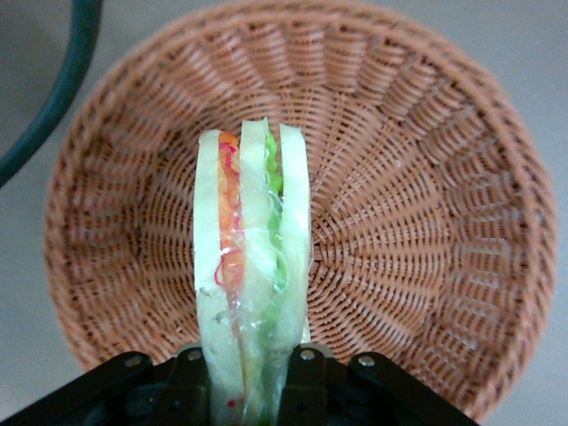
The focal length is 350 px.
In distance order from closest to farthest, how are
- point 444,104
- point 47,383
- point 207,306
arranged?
point 207,306 < point 444,104 < point 47,383

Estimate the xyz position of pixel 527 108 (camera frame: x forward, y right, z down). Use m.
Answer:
(0.228, 0.161, -0.073)

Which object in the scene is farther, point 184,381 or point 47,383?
point 47,383

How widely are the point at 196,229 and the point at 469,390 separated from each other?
18.8 cm

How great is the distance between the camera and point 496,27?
221 millimetres

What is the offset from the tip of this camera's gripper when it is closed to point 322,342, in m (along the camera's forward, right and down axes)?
(0.082, 0.038, 0.037)

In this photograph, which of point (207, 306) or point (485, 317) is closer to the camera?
point (207, 306)

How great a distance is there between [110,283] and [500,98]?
0.846ft

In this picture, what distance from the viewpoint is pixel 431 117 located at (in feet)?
0.657

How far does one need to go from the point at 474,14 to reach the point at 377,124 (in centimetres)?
9.4

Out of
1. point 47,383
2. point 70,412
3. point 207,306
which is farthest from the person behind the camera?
point 47,383

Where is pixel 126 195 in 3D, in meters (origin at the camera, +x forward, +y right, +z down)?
(0.232, -0.108, -0.015)

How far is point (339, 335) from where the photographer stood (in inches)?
9.54

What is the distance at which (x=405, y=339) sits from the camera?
241 mm

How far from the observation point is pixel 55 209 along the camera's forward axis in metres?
0.201

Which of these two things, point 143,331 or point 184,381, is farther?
point 143,331

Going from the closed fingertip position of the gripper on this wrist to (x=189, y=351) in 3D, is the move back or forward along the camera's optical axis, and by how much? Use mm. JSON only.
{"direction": "back", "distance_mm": 44}

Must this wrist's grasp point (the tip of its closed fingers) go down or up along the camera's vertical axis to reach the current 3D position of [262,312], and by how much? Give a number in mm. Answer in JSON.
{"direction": "up", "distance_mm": 19}

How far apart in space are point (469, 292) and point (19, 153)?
329 millimetres

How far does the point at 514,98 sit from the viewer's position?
0.744 ft

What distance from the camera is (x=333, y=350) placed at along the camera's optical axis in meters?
0.245

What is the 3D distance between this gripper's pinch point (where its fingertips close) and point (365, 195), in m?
0.110

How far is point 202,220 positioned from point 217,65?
0.113m

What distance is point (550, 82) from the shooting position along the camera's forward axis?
22.4cm

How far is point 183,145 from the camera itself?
234 mm

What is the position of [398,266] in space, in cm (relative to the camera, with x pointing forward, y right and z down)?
(22.9, 7.5, 3.3)

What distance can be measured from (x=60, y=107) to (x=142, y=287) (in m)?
0.142
